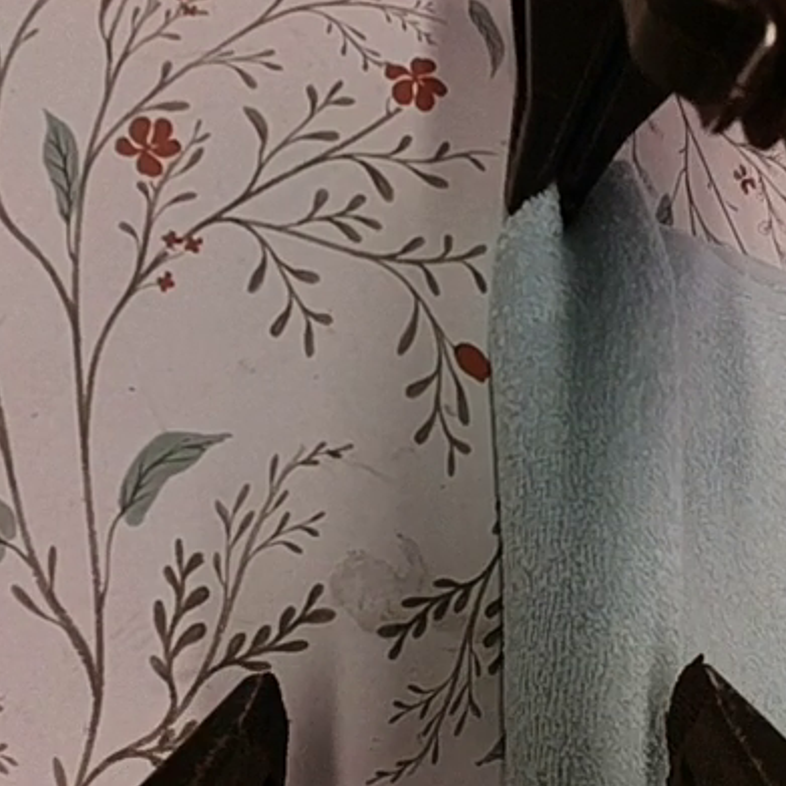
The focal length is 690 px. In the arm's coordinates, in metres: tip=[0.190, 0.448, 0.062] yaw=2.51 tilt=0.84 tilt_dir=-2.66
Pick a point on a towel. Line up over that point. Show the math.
Towel: pixel (728, 491)
Going straight down, the gripper lands at: (369, 659)
Offset right in the picture ≈ 0.109 m
Offset up in the picture ≈ 0.038 m
Picture right, in the arm's axes = (cos(yaw), sin(yaw)) = (cos(2.51), sin(2.51)) = (-0.807, 0.590)
Picture up, in the arm's axes = (-sin(yaw), cos(yaw)) = (-0.590, -0.807)
Move = offset right · picture right + offset up · picture up = 0.109 · (-0.807, 0.590) + 0.038 · (-0.590, -0.807) = (-0.110, 0.034) m
Goal = tip + move = (0.190, 0.448) + (-0.110, 0.034) = (0.080, 0.482) m
Length of the move = √((-0.110)² + 0.034²) = 0.115 m
Lined up before the move (within 0.02 m)? 0.115 ≥ 0.02, so no
